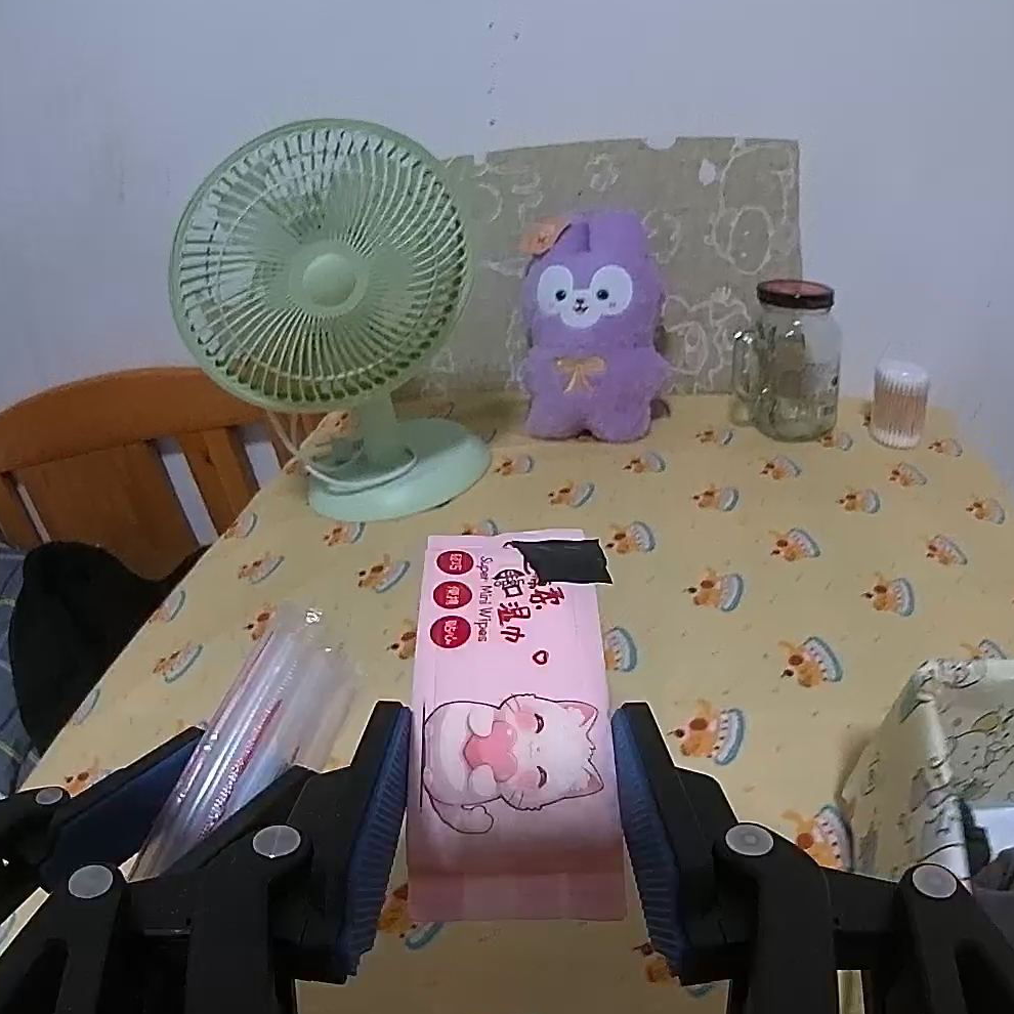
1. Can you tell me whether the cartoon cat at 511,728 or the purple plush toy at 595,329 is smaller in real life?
The cartoon cat
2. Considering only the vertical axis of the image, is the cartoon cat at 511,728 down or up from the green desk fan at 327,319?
Down
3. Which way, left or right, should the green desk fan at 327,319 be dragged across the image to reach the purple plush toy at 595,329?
Right
